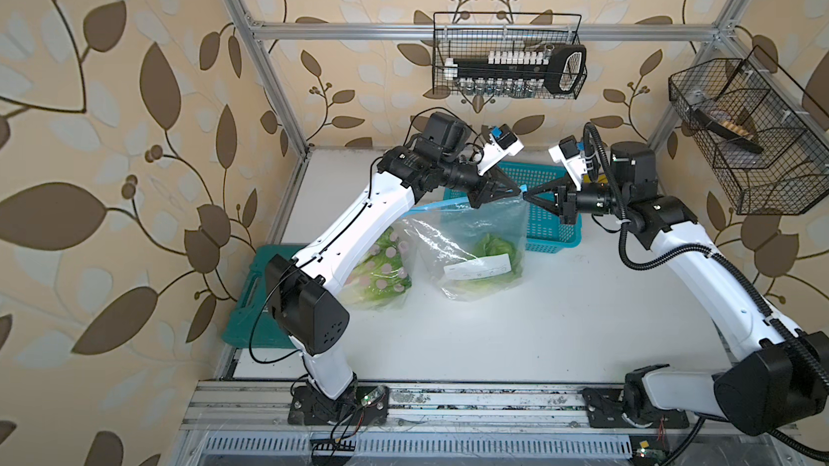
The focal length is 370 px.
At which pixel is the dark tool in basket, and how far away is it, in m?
(745, 142), 0.761 m
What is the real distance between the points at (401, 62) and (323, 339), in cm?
77.0
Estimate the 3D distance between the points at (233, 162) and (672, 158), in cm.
126.8
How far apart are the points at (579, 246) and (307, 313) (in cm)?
65.7
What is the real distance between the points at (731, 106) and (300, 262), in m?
0.982
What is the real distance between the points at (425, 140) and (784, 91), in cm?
75.9
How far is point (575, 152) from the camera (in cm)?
63.1
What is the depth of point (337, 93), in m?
1.111
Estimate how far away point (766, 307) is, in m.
0.436
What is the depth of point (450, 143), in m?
0.604
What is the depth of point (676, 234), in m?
0.520
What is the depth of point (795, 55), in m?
0.741
